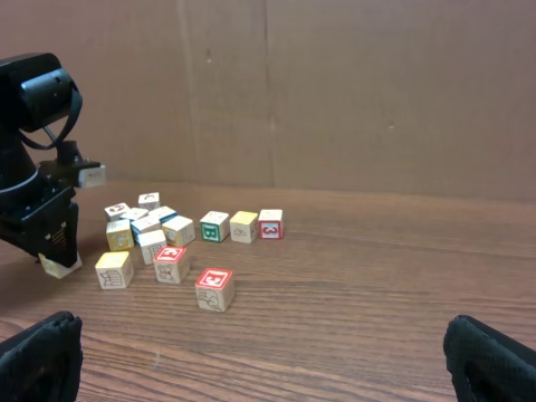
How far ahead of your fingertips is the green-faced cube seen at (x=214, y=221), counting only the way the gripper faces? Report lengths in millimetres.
357 mm.
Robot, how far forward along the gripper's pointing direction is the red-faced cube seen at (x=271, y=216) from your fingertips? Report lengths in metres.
0.364 m.
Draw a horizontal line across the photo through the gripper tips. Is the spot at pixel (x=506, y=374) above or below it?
Below.
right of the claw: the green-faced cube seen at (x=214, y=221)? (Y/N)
N.
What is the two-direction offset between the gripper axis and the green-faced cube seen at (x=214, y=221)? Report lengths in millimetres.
Left: 80 mm and down: 157 mm.
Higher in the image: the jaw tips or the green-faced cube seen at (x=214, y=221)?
The green-faced cube seen at (x=214, y=221).
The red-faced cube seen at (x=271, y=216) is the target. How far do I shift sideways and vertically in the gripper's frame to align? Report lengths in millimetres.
Left: 4 mm and down: 152 mm.
